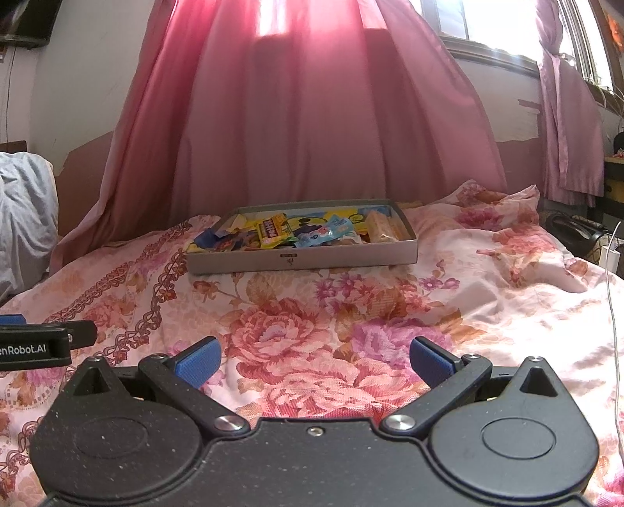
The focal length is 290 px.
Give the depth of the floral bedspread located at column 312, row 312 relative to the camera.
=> Around 39 centimetres.
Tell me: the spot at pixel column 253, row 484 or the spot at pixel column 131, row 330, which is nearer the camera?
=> That would be the spot at pixel column 253, row 484.
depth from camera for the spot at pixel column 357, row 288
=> The depth is 39 centimetres.
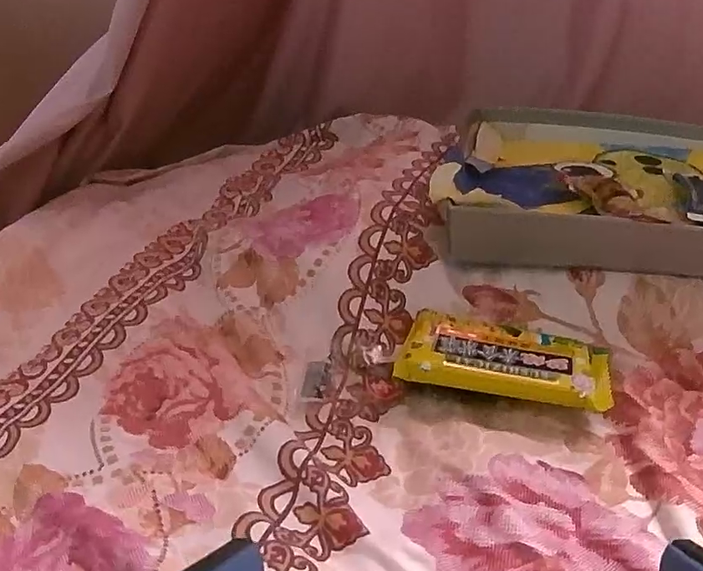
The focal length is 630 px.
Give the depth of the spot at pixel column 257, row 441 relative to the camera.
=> Around 28 centimetres.
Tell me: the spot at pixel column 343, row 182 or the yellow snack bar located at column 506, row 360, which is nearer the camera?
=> That would be the yellow snack bar located at column 506, row 360.
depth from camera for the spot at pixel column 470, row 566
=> The depth is 22 centimetres.
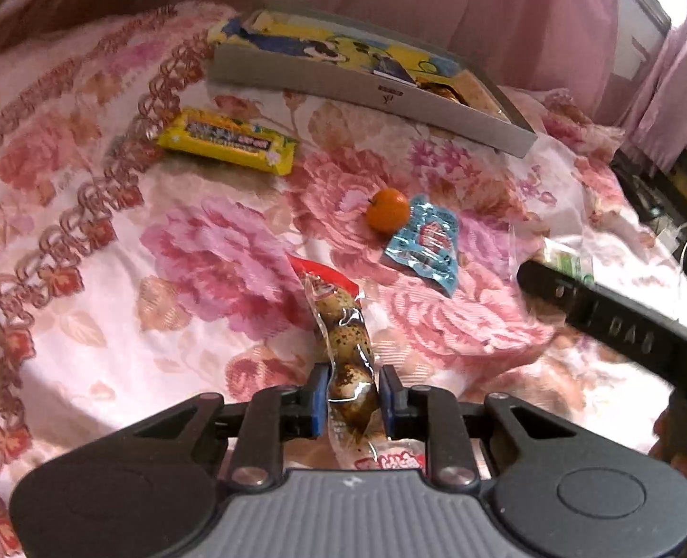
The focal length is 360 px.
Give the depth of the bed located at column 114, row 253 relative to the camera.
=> Around 18 centimetres.
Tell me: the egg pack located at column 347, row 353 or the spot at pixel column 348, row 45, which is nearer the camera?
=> That would be the egg pack located at column 347, row 353.
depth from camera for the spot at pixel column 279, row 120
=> The depth is 29 centimetres.
